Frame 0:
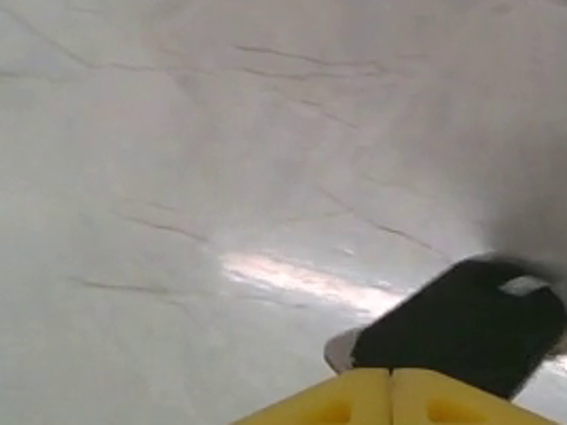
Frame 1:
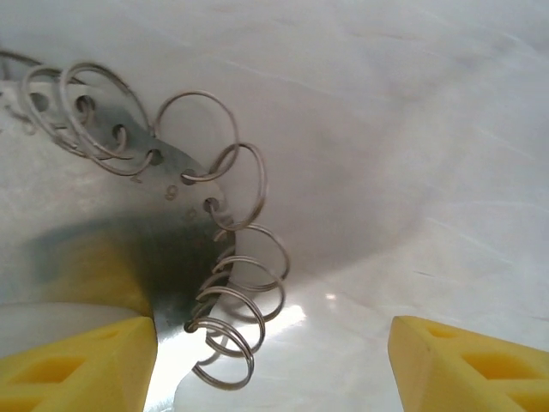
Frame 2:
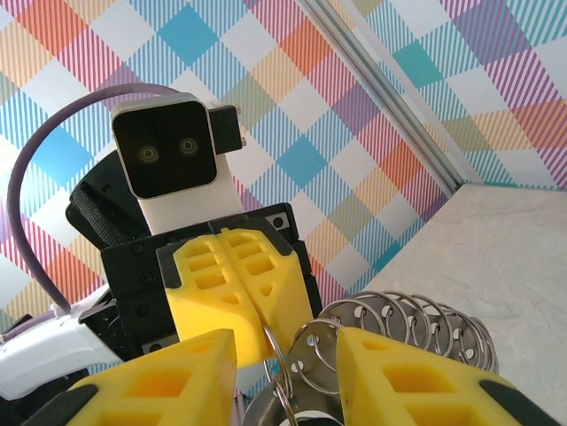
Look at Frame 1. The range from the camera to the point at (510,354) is 0.069 m.
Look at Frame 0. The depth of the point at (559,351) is 0.146 m.
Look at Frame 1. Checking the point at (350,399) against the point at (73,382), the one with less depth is the point at (73,382).
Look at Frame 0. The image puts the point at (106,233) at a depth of 0.188 m.
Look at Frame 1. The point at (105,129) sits 0.083 m from the camera.
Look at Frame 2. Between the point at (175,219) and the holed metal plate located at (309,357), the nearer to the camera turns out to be the holed metal plate located at (309,357).
